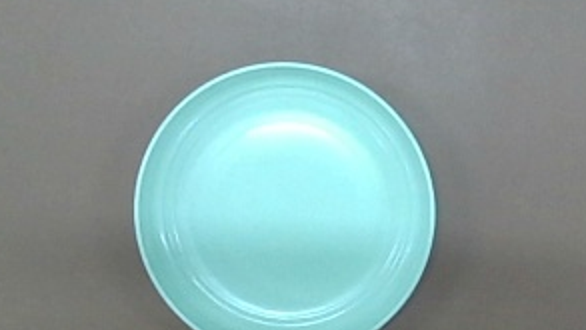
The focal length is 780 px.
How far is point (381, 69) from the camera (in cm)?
52.3
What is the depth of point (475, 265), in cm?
53.4
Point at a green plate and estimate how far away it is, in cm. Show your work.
Location: (287, 211)
Edge pixels: (178, 105), (390, 317)
Size in the image = sqrt((390 - 178)^2 + (317 - 105)^2) = 300 px
Actual size: about 19.7 cm
Depth = focal length * actual size / size in the image = 780 * 19.7 / 300 = 51.2 cm
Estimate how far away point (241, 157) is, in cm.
52.3
